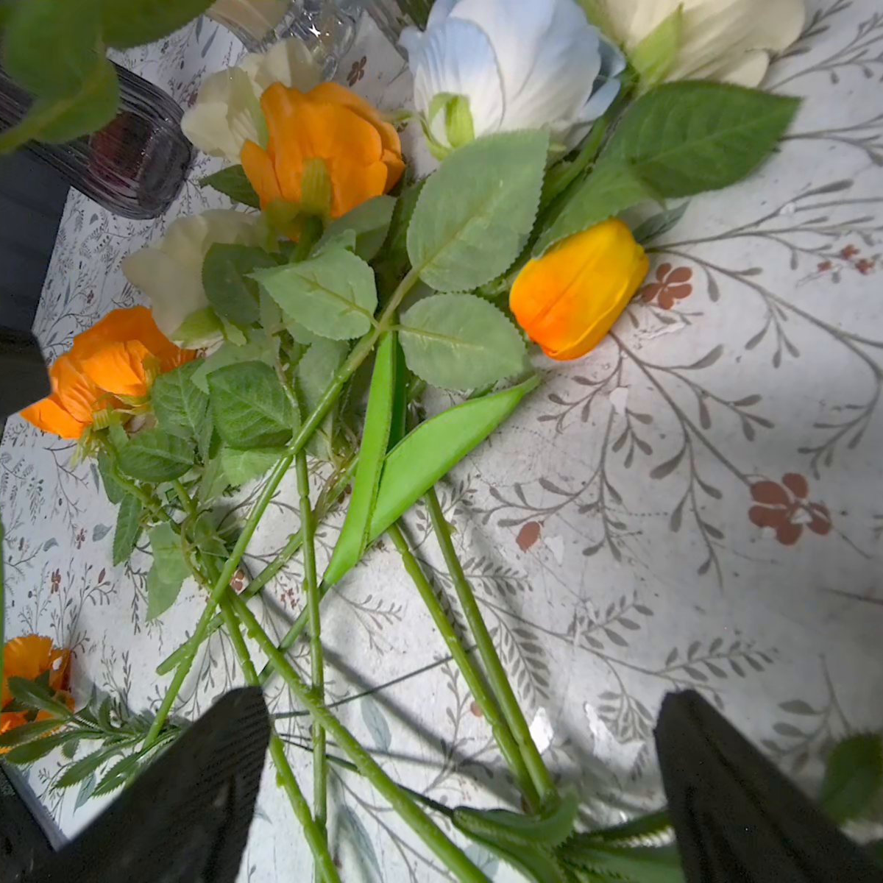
<question>Reading this photo left to right like a line of text, which comes first, the orange bud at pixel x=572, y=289 or the ruffled orange marigold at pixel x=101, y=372?</question>
<answer>the ruffled orange marigold</answer>
<question>Poking the ruffled orange marigold so it moves away from the image's vertical centre line: left or right side?</question>
<answer>right</answer>
<question>With fake shallow focus locked on the nearest part of the scene, which of the ruffled orange marigold or the orange bud would look crisper?</question>
<answer>the orange bud</answer>
